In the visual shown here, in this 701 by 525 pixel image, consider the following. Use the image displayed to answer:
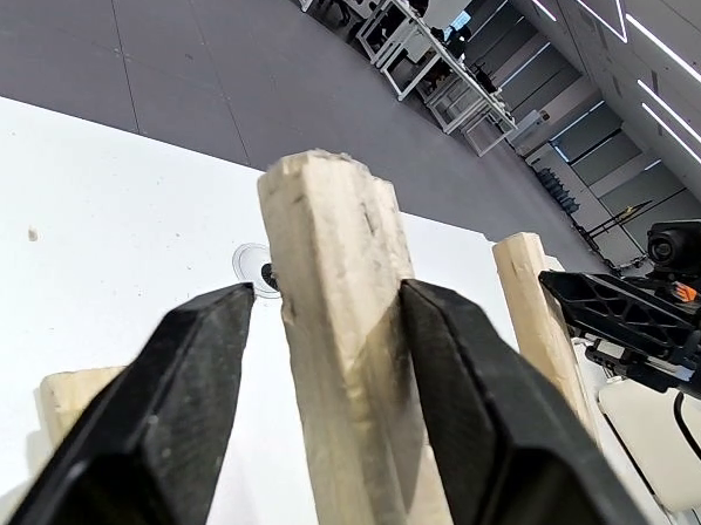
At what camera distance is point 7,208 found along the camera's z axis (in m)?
0.213

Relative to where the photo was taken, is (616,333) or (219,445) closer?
(219,445)

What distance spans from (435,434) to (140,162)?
32.6cm

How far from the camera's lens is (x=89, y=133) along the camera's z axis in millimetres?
287

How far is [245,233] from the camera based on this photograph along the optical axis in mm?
332

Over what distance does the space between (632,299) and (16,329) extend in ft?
1.078

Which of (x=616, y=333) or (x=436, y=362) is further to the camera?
(x=616, y=333)

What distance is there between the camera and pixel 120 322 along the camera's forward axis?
218 millimetres

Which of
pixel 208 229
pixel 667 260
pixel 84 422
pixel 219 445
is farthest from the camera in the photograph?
pixel 208 229

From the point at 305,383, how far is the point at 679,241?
25.5 centimetres

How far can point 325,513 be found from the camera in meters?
0.075

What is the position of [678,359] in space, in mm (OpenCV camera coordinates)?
(174, 52, 189)

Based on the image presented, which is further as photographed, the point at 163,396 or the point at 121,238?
the point at 121,238

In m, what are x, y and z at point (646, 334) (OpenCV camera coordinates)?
(0.159, 0.039, 0.191)

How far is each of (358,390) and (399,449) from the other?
0.017 m

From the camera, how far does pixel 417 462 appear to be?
0.260ft

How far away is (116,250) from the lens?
0.244 metres

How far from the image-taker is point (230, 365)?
3.03 inches

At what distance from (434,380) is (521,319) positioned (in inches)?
5.22

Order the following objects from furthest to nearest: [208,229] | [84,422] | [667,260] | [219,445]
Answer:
[208,229] → [667,260] → [219,445] → [84,422]

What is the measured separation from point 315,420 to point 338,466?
11 mm

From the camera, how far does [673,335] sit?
0.617 ft

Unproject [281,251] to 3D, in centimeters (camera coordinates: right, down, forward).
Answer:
(-1.7, -0.3, 8.7)
